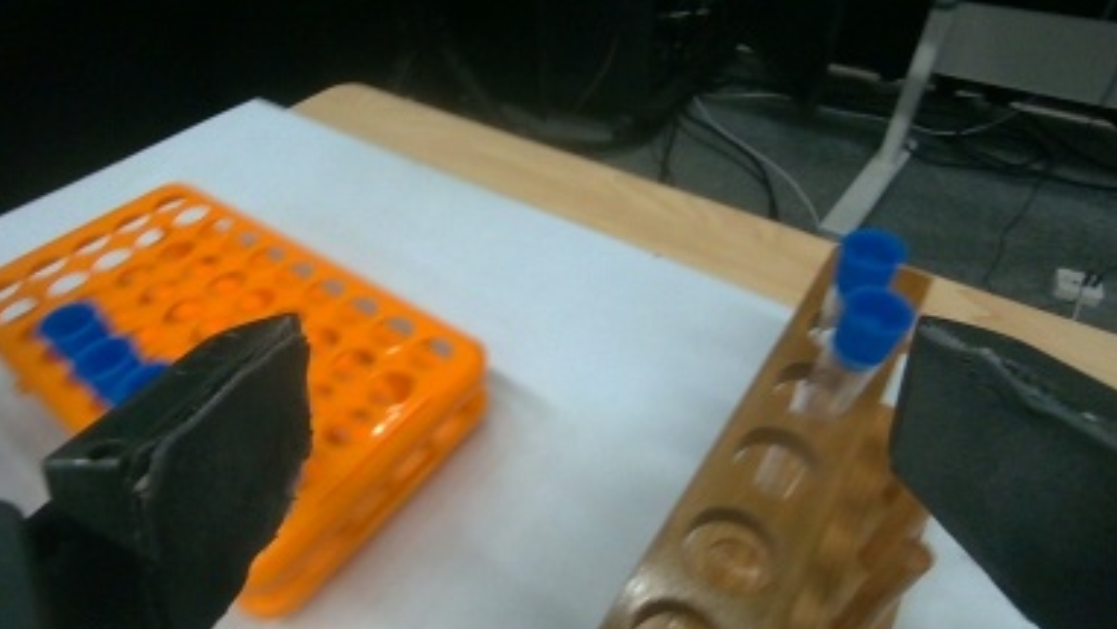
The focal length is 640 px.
Q1. Let's figure out how wide the blue cap at (878, 317) is.
A1. 0.014 metres.

Q2. From the camera, how far is the orange rack at (179, 267)?
A2. 0.310 metres.

Q3. Need to know how long the blue cap at (878, 317) is before moving on.
A3. 0.021 metres.

